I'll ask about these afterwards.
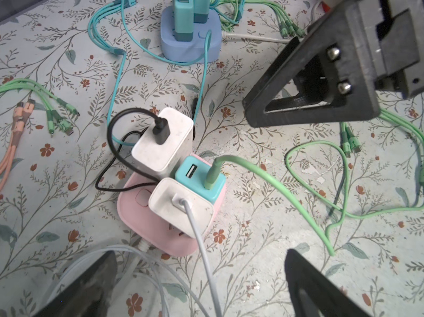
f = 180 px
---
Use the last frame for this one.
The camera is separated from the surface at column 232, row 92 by 0.29 meters.
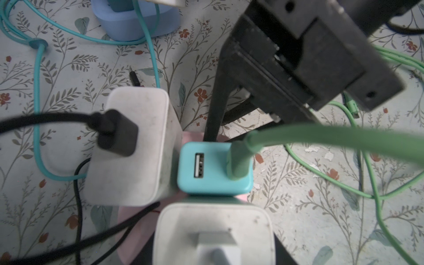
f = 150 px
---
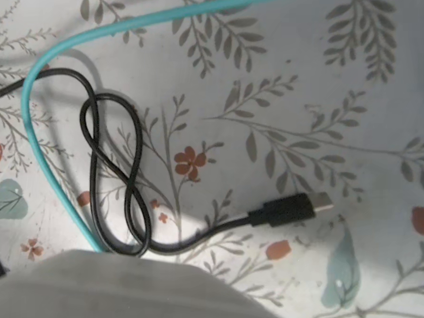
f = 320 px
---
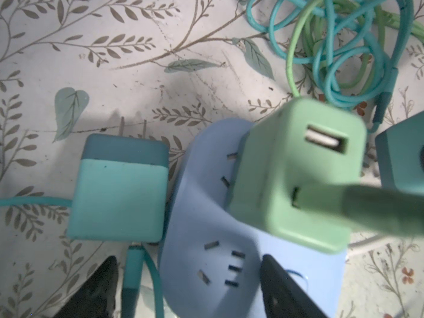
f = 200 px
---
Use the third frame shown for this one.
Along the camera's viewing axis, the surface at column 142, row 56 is 0.13 meters out.
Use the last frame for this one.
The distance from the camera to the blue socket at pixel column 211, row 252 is 0.10 meters.
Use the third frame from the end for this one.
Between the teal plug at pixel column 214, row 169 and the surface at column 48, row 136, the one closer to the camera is the teal plug at pixel column 214, row 169.
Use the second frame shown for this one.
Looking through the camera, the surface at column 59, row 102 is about 0.17 meters away.
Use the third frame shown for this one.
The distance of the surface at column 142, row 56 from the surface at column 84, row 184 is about 0.06 meters.
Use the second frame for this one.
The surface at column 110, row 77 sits 0.18 meters from the camera.
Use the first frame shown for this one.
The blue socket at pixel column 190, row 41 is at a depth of 0.27 meters.
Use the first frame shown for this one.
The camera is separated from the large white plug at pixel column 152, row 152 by 0.14 meters.
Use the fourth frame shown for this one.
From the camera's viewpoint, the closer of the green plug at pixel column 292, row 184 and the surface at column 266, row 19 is the green plug at pixel column 292, row 184.
